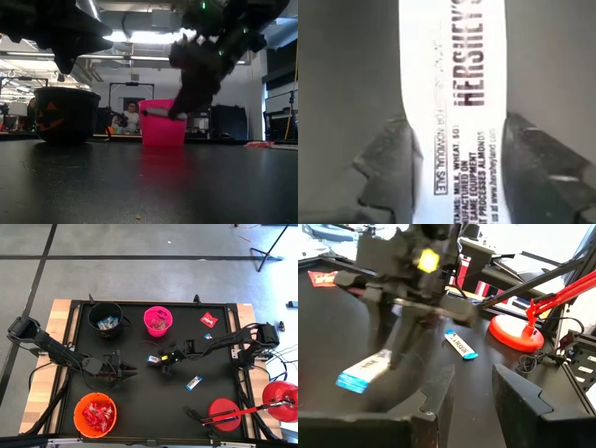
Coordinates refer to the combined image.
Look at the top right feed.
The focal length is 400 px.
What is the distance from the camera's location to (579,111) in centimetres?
16.6

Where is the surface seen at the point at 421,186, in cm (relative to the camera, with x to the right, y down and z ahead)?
(-0.6, 1.7, 9.2)

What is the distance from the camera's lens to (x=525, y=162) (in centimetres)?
8.3

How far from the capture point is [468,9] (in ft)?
0.317

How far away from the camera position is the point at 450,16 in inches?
3.78

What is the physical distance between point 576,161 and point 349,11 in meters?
0.140

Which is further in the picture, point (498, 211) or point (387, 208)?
point (498, 211)

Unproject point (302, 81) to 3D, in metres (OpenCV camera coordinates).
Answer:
(-0.068, -0.015, 0.181)

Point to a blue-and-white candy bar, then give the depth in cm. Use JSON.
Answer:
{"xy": [454, 74], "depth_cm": 9.5}

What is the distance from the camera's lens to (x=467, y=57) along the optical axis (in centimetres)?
9.6

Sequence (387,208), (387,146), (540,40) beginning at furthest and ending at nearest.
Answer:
(540,40), (387,146), (387,208)

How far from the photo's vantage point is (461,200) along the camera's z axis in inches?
3.65

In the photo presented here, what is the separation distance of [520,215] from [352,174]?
0.124 ft

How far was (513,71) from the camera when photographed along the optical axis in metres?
0.172

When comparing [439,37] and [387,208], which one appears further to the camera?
[439,37]

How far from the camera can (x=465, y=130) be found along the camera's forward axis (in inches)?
3.76

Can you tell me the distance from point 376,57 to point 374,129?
33mm
